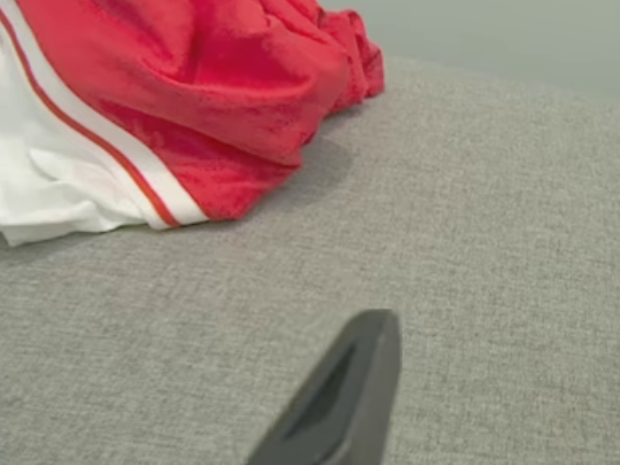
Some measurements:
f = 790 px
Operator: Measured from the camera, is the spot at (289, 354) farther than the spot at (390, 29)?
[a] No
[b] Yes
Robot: [a]
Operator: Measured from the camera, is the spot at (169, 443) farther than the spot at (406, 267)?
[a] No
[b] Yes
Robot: [a]
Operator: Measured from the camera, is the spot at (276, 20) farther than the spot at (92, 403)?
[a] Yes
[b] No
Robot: [a]
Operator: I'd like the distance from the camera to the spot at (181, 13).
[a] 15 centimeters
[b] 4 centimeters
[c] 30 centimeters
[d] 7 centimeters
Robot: [c]
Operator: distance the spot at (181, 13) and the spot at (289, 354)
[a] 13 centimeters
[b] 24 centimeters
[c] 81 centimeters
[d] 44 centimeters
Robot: [a]
